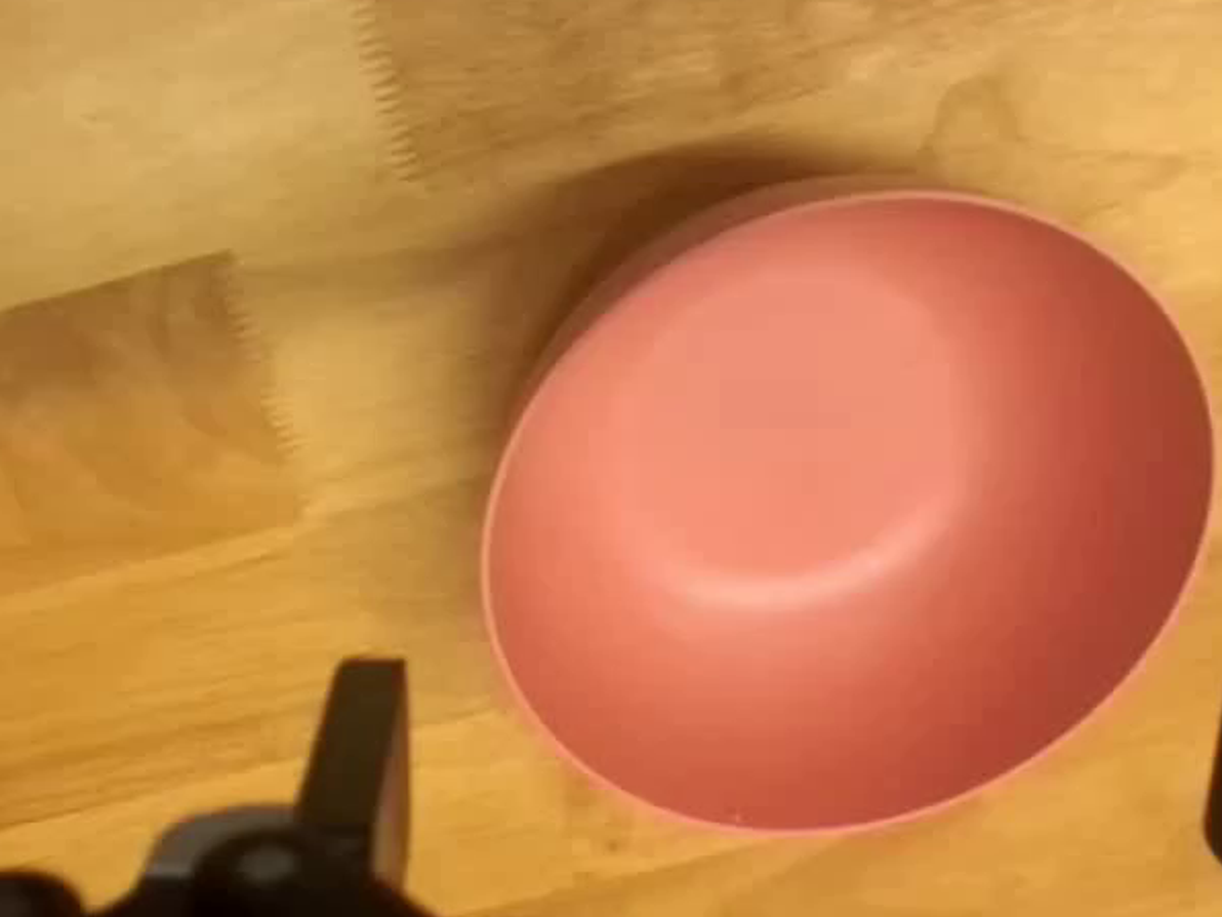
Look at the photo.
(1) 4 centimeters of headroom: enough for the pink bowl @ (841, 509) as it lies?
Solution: no
